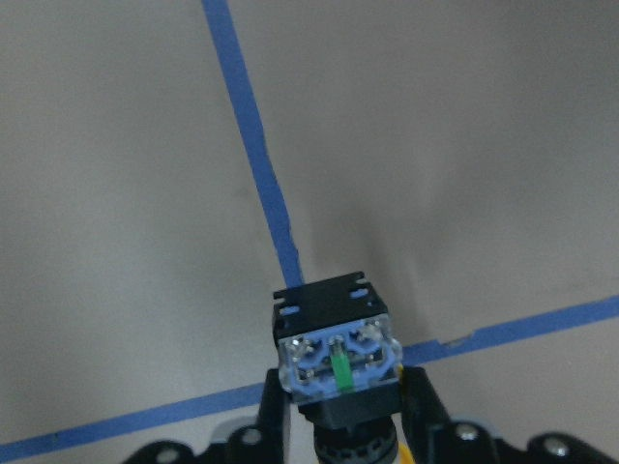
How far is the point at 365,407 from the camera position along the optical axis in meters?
0.13

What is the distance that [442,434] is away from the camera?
113mm

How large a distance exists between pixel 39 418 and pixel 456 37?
0.26 m

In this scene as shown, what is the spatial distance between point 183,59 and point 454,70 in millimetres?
111

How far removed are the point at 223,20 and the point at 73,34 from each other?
0.06 metres

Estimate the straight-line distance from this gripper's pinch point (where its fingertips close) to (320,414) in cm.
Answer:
2.8

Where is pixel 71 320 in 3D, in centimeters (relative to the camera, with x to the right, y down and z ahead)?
(-11.3, 4.1, 21.1)

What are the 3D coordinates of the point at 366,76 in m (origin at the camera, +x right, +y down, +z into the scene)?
(0.023, -0.064, 0.183)

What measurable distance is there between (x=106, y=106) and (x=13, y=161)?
5.1cm

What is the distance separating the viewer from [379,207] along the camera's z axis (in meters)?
0.19

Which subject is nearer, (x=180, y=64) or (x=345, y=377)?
(x=345, y=377)

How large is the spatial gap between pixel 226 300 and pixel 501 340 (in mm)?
125

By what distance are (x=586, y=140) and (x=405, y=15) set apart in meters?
0.09

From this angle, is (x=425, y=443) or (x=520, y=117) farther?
(x=520, y=117)

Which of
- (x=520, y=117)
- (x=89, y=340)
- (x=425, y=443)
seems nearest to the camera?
(x=425, y=443)

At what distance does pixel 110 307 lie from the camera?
0.21 m

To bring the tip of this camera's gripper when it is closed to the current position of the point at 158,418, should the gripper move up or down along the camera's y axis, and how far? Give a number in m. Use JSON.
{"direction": "down", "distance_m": 0.032}

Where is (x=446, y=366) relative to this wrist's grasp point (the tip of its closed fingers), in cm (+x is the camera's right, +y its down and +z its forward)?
(4.9, 0.3, 4.4)

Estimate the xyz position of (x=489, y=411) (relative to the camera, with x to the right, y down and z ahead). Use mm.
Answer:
(83, 82, 207)

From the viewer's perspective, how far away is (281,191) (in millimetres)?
194

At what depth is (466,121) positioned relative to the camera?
184mm

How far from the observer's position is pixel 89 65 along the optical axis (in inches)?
7.44

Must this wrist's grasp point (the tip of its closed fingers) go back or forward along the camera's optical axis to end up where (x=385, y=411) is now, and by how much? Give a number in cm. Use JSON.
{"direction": "back", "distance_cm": 2.5}

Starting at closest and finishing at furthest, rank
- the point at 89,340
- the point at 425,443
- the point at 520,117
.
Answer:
the point at 425,443 → the point at 520,117 → the point at 89,340

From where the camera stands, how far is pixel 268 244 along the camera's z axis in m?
0.20

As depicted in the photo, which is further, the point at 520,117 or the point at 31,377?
the point at 31,377

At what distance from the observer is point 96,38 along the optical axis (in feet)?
0.61
